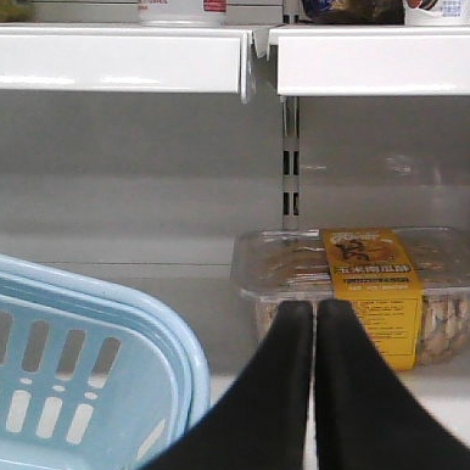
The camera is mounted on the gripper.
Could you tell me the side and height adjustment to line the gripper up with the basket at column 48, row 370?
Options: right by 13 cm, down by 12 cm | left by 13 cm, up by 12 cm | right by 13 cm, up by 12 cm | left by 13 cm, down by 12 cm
left by 13 cm, down by 12 cm
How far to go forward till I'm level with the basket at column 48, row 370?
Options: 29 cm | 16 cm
16 cm
